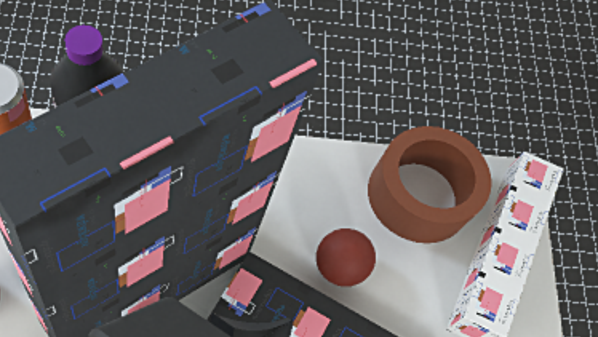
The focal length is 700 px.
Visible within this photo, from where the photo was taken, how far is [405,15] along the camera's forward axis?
1.973 metres

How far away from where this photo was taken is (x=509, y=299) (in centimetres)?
68.1

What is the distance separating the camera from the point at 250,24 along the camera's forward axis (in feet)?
1.413

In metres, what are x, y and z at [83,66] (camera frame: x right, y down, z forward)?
(-0.177, -0.085, 0.575)

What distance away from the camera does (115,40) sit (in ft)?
5.757

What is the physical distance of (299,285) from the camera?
26.04 inches

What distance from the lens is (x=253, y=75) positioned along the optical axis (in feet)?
1.355

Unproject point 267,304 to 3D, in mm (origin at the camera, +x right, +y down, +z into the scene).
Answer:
(-28, 125, 645)

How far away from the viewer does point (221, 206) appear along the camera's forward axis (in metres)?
0.516

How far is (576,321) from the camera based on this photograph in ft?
5.346

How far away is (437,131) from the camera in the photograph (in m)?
0.748

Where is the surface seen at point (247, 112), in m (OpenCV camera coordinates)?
(-0.031, -0.032, 0.415)
